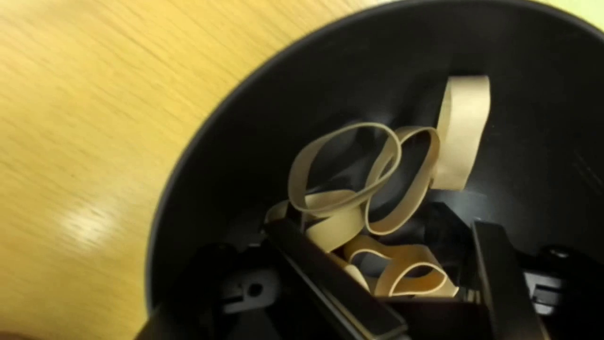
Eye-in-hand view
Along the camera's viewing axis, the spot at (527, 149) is 160 mm out.
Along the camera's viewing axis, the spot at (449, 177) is 162 mm out.
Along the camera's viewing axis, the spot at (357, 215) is 168 mm out.
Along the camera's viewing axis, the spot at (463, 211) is 177 mm out.
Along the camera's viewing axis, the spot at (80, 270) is 168 mm out.
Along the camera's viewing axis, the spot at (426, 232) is 169 mm out.
